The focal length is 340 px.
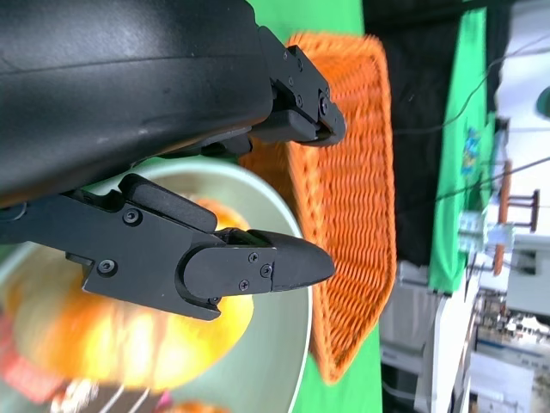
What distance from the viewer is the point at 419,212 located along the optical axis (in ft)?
2.727

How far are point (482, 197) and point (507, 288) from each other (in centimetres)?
34.5

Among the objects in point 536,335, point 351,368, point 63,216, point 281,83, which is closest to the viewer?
point 63,216

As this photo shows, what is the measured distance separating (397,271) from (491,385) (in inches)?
172.80

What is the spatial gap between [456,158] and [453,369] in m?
0.853

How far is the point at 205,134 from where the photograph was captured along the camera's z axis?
0.076 metres

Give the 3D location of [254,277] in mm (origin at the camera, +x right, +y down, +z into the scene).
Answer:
(-8, 22, 105)

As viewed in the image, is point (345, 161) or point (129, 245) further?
point (345, 161)

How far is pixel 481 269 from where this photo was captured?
3.192 ft

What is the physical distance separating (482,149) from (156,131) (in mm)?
1201

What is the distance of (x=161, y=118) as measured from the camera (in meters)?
0.064

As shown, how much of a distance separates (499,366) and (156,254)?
5173 millimetres

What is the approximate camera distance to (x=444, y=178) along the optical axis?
779 mm

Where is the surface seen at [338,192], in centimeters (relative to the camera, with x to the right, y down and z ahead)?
(6.7, -1.8, 39.4)

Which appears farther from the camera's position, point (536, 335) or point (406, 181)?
point (536, 335)

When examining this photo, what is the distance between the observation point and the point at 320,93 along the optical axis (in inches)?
4.89

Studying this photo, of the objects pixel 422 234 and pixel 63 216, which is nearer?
pixel 63 216

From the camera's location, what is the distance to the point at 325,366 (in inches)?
11.03

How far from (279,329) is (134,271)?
16.5cm

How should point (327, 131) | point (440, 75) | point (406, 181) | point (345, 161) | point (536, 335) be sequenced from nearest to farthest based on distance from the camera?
point (327, 131), point (345, 161), point (440, 75), point (406, 181), point (536, 335)

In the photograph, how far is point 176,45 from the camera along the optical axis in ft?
0.214

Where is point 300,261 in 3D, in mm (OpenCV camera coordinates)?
(7, 19, 118)

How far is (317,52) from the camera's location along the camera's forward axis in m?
0.232
